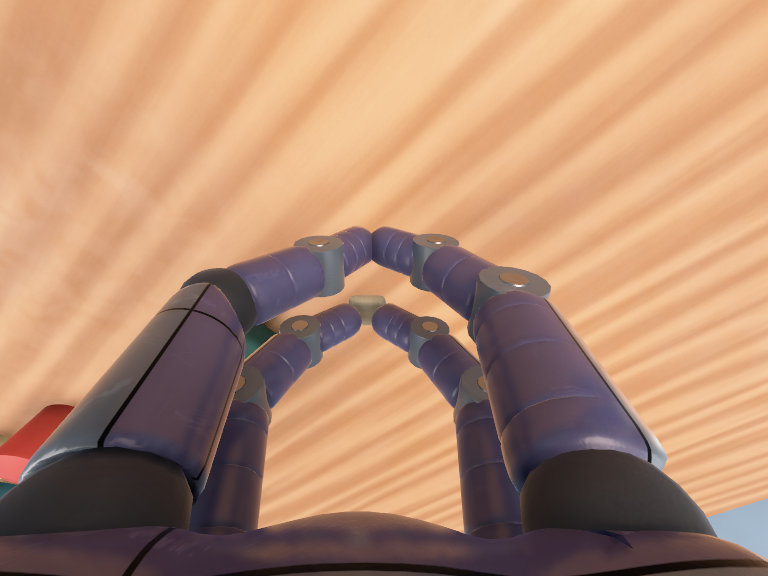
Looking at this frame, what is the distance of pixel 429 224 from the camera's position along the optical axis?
0.207 metres

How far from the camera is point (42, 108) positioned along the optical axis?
166 millimetres

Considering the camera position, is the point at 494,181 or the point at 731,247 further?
the point at 731,247

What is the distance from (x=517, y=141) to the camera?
18.1 cm

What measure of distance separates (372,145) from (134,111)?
13.8cm

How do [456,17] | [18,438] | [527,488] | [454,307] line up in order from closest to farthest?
[527,488], [454,307], [456,17], [18,438]

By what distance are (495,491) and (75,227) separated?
0.287 meters

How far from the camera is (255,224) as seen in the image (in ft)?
0.667

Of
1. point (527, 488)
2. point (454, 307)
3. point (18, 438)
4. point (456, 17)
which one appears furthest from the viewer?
point (18, 438)

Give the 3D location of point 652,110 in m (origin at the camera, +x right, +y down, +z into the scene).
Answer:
(0.161, -0.106, 0.175)

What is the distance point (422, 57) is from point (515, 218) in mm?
115

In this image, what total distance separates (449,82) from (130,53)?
0.564ft

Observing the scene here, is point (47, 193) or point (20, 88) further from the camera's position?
point (47, 193)

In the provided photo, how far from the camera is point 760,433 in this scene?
0.346 meters

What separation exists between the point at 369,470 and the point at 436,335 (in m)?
0.309

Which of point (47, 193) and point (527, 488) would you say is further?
point (47, 193)

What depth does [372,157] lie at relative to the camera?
18.4 cm

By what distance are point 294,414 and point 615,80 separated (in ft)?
1.197

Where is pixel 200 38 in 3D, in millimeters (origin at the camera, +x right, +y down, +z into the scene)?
(-96, -130, 153)

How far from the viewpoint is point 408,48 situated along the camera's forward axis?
157 millimetres

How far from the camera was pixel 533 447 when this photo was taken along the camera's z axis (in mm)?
47

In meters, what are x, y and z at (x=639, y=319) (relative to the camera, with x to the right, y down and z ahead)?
(0.223, 0.027, 0.255)

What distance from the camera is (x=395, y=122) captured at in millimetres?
174
